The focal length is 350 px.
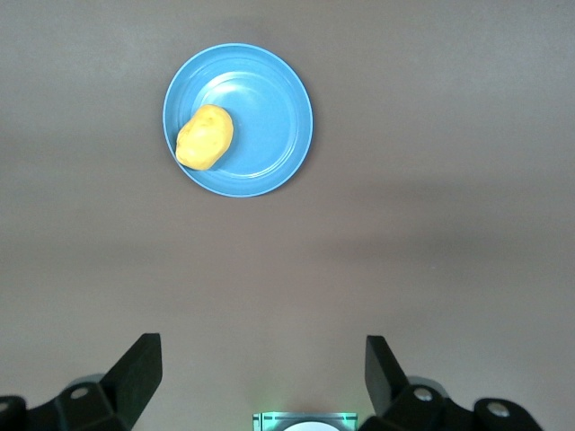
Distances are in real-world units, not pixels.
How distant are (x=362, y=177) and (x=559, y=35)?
0.31 meters

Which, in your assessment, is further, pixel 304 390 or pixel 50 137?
pixel 304 390

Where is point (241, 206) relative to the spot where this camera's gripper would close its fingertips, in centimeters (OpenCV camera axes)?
(-6.1, -7.6, 35.5)

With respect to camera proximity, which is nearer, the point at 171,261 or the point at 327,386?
the point at 171,261

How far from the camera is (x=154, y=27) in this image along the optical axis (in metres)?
0.45

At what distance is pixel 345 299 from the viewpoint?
56.6cm

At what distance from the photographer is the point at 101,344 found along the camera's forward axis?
1.934ft

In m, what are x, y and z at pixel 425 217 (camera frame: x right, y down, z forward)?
(0.206, 0.001, 0.526)

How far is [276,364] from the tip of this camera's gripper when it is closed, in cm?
48.2

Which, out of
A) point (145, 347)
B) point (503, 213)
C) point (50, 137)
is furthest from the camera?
point (503, 213)

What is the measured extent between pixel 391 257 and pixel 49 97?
54.4cm

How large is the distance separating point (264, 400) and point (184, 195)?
39.9 centimetres

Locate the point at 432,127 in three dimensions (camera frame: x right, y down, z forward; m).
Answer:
(0.201, -0.126, 0.488)

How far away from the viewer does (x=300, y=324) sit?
58.0 cm

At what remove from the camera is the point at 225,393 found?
0.62m

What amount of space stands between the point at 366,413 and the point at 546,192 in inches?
19.12

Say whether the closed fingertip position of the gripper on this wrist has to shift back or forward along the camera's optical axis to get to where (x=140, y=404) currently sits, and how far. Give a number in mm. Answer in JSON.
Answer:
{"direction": "back", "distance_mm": 35}

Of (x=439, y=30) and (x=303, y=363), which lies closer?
(x=439, y=30)

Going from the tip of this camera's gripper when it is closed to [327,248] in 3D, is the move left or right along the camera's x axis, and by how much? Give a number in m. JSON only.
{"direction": "right", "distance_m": 0.069}

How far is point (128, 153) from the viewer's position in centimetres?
49.6

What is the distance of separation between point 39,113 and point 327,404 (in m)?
0.66

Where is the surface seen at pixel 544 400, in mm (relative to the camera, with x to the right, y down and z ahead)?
(466, 337, 631)

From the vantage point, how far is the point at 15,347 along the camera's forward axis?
1.935ft

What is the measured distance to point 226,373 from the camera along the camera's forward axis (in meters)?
0.61

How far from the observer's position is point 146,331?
1.910ft

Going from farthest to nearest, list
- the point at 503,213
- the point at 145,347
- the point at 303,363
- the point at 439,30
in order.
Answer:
the point at 303,363, the point at 503,213, the point at 439,30, the point at 145,347

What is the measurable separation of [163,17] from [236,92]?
0.13 metres
